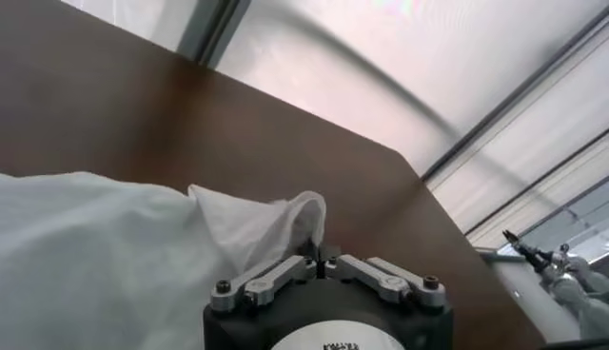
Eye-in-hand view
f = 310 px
how far is it the spot at (6, 184) to the spot at (119, 303)
(in m) Round it.
Answer:
0.13 m
What's the distance between the spot at (430, 297) and the spot at (512, 85)? (in m) Round it.
Answer:
1.48 m
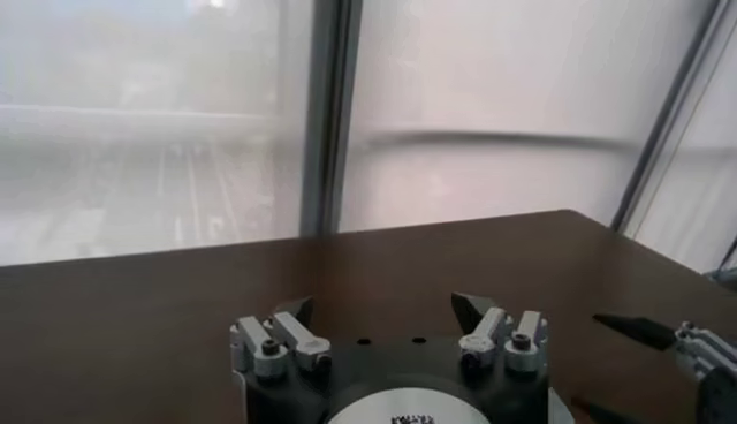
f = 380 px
how far is it the spot at (708, 25) to the spot at (606, 81)
(in m) Round it.
Answer:
0.41 m
What's the distance between the spot at (703, 198) and the spot at (410, 142)? (in m) Round it.
Answer:
1.56 m
